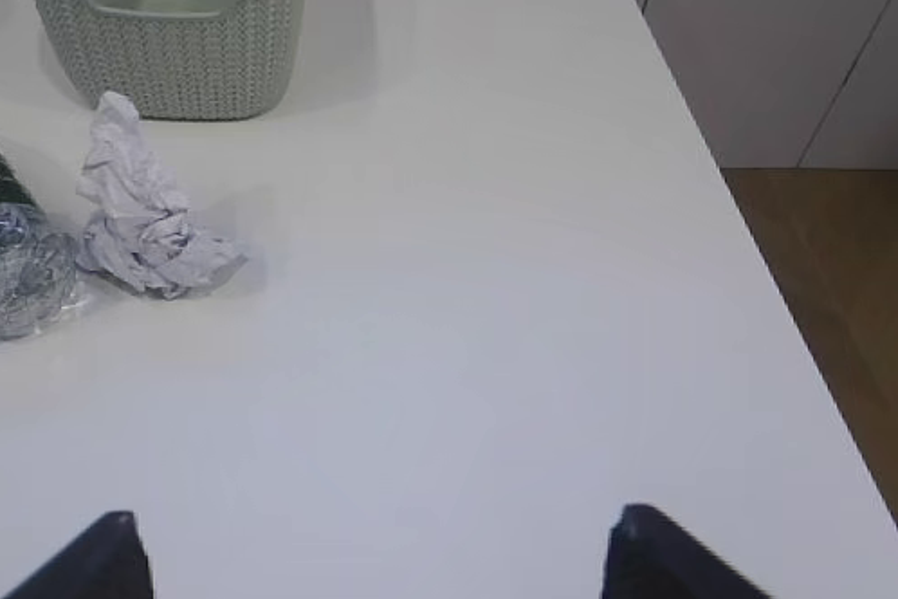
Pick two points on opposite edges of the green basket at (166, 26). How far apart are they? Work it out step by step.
True size: about 13.7 cm
Edge pixels: (47, 35), (298, 35)
Size in pixels = 298 - 47 = 251 px
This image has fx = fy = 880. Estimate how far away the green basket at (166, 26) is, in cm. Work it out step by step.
Depth = focal length * true size / size in pixels = 880 * 13.7 / 251 = 48.0 cm
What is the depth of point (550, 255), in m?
0.48
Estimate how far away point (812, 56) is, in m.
1.44
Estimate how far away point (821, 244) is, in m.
1.52
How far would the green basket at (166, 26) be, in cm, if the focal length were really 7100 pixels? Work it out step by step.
Depth = focal length * true size / size in pixels = 7100 * 13.7 / 251 = 387.5 cm
